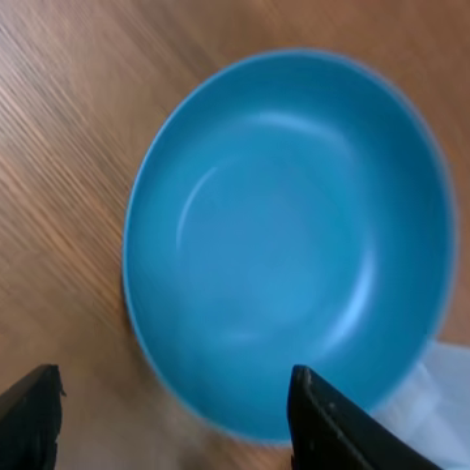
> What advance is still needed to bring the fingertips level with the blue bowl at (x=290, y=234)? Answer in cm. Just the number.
16.7
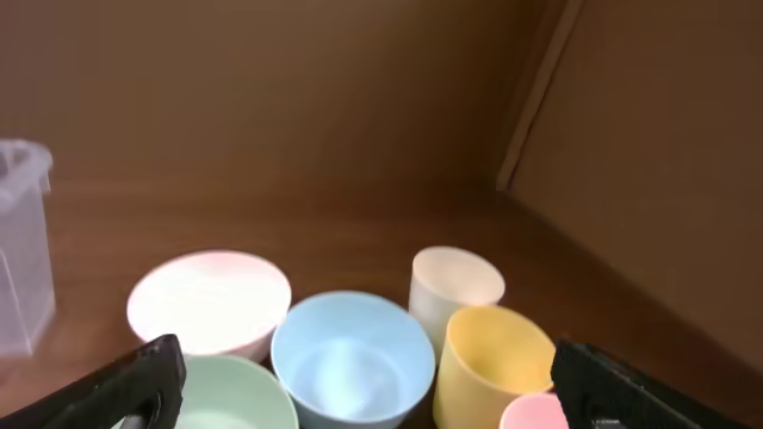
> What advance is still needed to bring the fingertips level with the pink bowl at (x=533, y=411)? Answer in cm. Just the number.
8.4
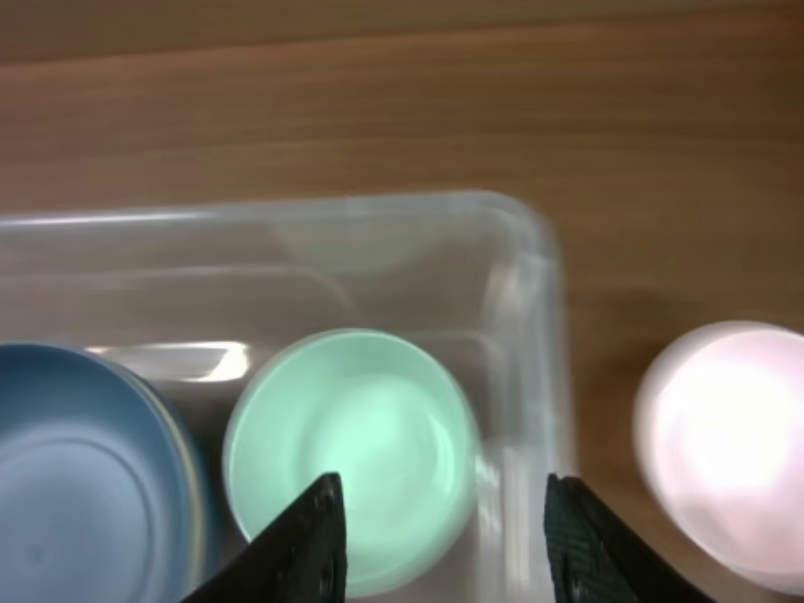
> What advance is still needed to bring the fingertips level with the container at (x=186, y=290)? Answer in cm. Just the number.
17.6
